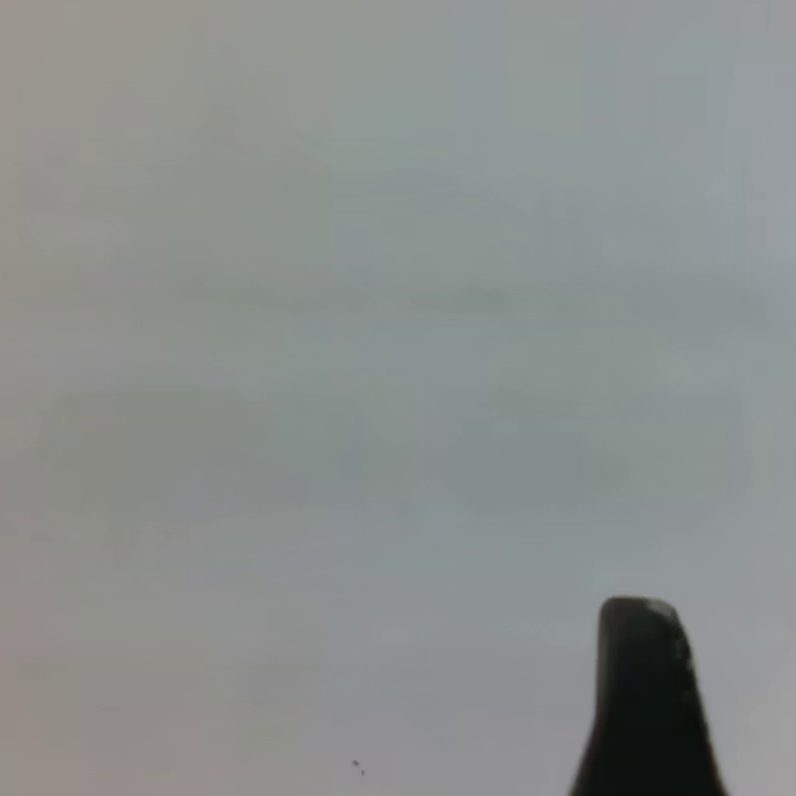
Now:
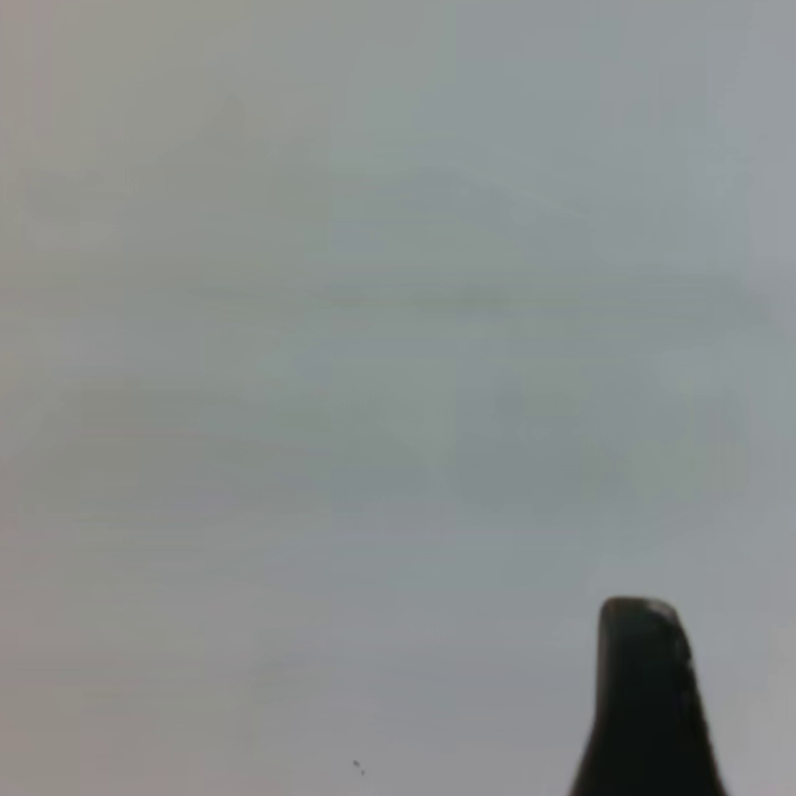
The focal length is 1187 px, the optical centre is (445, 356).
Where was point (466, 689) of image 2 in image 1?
[464, 689]
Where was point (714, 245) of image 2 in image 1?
[713, 245]
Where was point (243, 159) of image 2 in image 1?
[242, 159]
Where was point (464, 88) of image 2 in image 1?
[463, 89]
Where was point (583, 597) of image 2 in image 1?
[582, 597]
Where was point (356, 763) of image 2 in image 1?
[355, 763]
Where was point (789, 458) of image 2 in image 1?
[787, 458]
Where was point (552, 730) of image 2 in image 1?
[550, 730]
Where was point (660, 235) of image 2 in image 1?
[658, 235]
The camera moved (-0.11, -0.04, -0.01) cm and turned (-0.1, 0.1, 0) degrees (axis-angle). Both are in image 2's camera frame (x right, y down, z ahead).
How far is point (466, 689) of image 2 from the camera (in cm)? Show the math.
Same point in image 1: (464, 689)
Lens distortion: small
Without the rotation = (464, 689) rotated by (0.1, -0.1, 0) degrees = (462, 687)
Shift in x = 462 − 466 = -4 px, too small to triangulate
Depth by eye ≈ 46.5 cm
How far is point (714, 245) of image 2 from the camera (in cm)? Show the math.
Same point in image 1: (713, 245)
Lens distortion: small
Without the rotation = (713, 245) rotated by (0.1, -0.1, 0) degrees = (711, 243)
Shift in x = 711 − 714 = -3 px, too small to triangulate
Depth by eye ≈ 57.0 cm
